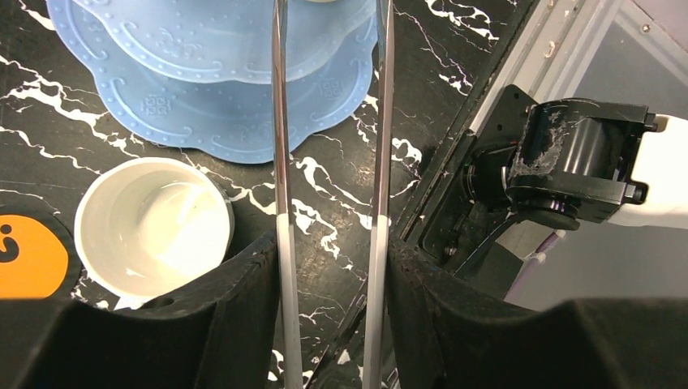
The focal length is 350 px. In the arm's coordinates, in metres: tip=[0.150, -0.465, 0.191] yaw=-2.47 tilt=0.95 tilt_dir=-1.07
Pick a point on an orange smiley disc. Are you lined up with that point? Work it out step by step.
Orange smiley disc: at (39, 262)
Where the gripper would land if it went straight down: (288, 227)
Offset right in the image: about -0.193 m
Offset up in the image: about -0.028 m
Image right, in the arm's axes = (cos(yaw), sin(yaw)) = (cos(-2.47), sin(-2.47)) = (-0.783, -0.622)
Image up, in the arm's axes = (-sin(yaw), cos(yaw)) = (0.622, -0.783)
Move = offset right * image right + offset up * image up = -0.193 * (-0.783, -0.622) + (-0.028) * (0.622, -0.783) = (0.134, 0.142) m
New position = tip + move = (0.150, -0.465) + (0.134, 0.142) = (0.284, -0.323) m
Distance to move = sqrt(0.134^2 + 0.142^2) = 0.195 m
Lined up (within 0.02 m)? 0.195 >= 0.02, so no
